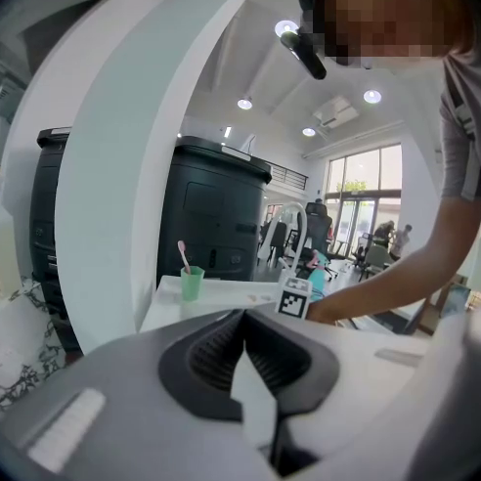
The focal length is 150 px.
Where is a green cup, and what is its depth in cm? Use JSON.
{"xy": [192, 283], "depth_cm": 41.0}
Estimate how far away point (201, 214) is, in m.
0.61
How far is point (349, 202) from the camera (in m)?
4.94
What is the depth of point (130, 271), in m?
0.27
